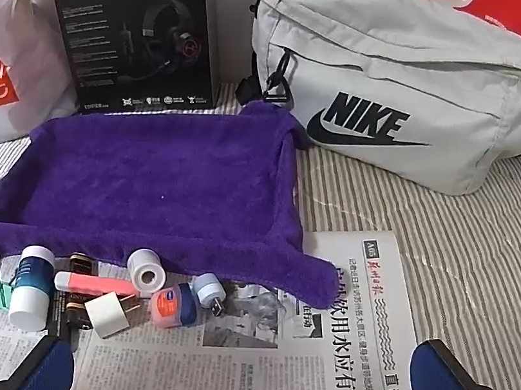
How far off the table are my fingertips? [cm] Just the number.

16.9

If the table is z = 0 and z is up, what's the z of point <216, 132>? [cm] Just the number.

2.2

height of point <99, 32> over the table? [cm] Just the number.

13.7

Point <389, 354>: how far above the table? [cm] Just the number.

0.0

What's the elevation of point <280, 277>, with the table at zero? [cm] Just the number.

1.6

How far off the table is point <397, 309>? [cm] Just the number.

0.0

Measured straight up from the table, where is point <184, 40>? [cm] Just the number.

11.3

